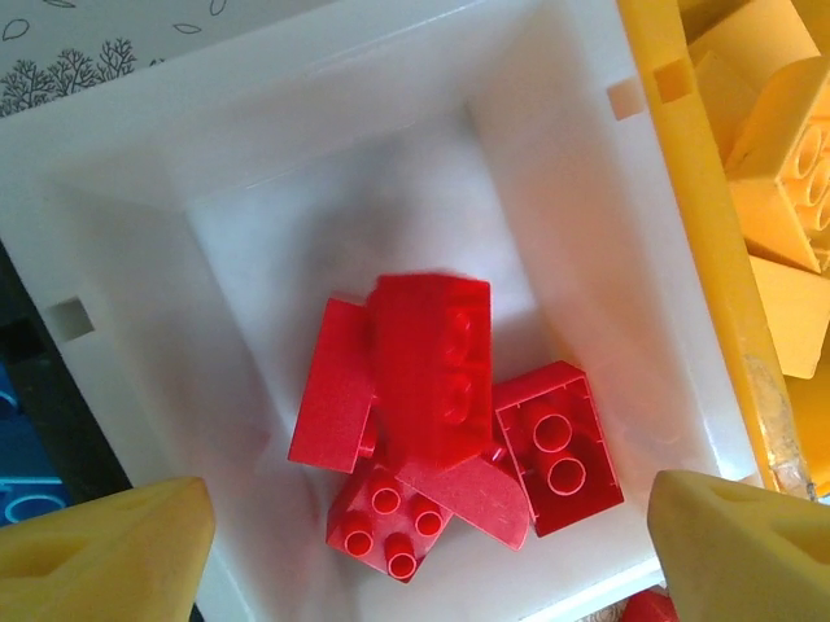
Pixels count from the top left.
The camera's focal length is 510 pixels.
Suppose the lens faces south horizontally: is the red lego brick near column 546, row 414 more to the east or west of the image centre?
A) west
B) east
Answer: A
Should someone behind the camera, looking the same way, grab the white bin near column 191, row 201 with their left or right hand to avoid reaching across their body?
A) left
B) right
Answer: A
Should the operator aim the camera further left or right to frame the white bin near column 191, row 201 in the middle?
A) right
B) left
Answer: B
